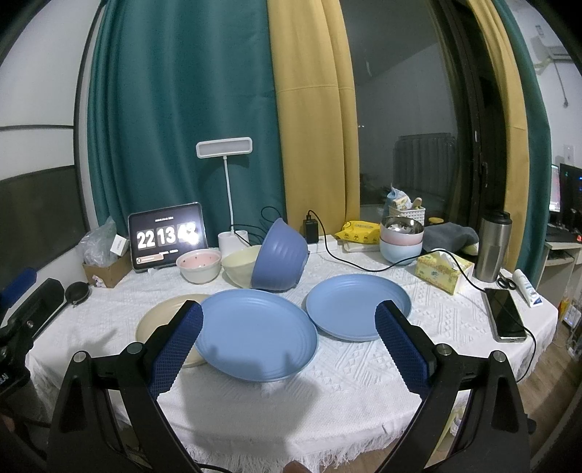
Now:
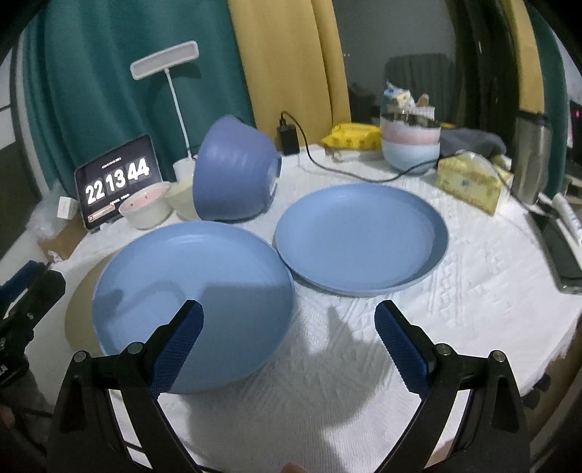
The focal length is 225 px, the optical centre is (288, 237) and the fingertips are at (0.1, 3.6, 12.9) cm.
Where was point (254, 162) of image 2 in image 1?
[296, 256]
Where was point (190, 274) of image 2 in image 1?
[251, 322]
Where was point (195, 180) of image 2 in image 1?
[257, 263]
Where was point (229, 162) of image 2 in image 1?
[281, 254]
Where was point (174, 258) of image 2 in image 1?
[240, 311]
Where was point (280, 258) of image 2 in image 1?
[309, 318]
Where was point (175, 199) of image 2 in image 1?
[232, 269]
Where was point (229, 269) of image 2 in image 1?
[278, 322]
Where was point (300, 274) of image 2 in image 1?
[320, 327]
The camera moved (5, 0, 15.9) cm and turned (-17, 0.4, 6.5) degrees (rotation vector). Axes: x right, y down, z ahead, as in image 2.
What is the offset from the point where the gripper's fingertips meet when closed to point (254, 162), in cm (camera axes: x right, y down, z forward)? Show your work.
Match in image 1: (296, 256)
Lens distortion: small
With the camera's turn undone = (296, 256) rotated by (17, -0.4, -6.5) degrees = (293, 188)
Shift in x = 293 - 254 = 39 px
Pixels from centre = 293 - 288 = 5 px
Depth = (focal length · move right - pixels from centre · move ahead) / shift = (225 · 5 - 5 · 15.9) / 39 = (1125 - 79.5) / 39 = 1045.5 / 39 = 26.8 cm
Right of the camera ≈ -4.2 cm
Down from the camera ≈ -9.4 cm
Offset = (right, down, depth) - fingertips = (-4.2, -9.4, 26.8) - (0.1, 3.6, 12.9) = (-4.3, -13.0, 13.9) cm
Between the fingers? no
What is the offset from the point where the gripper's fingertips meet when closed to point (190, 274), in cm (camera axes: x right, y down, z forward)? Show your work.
Match in image 1: (251, 322)
Lens distortion: too large to triangulate
Estimated depth ≈ 21.8 cm
Right of the camera ≈ -10.3 cm
Down from the camera ≈ 3.8 cm
Offset = (right, down, depth) - fingertips = (-10.3, 3.8, 21.8) - (0.1, 3.6, 12.9) = (-10.4, 0.2, 8.9) cm
Between the fingers? no
